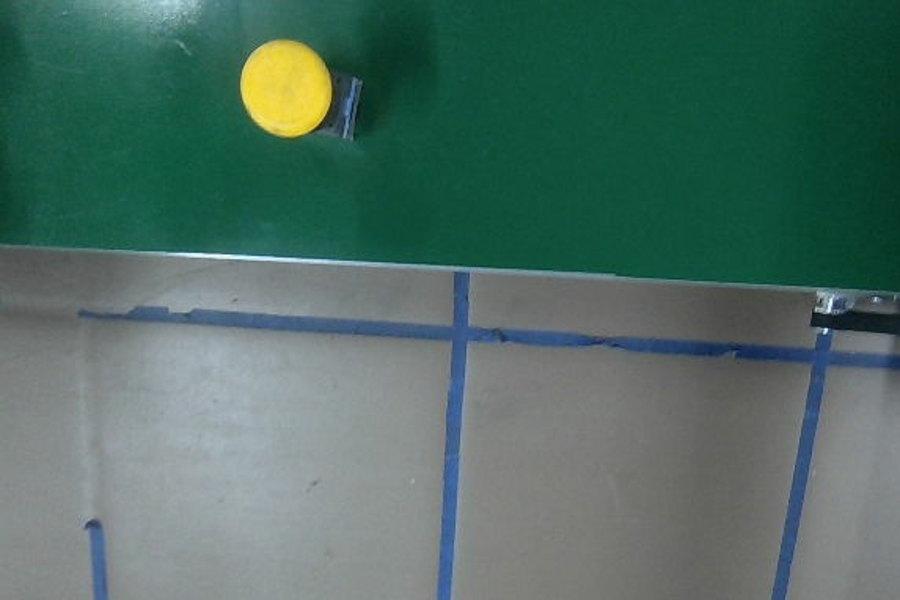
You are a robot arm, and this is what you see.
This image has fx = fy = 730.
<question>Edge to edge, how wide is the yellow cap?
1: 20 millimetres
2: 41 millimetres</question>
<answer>2</answer>
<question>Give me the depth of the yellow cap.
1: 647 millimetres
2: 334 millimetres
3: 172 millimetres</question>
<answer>2</answer>
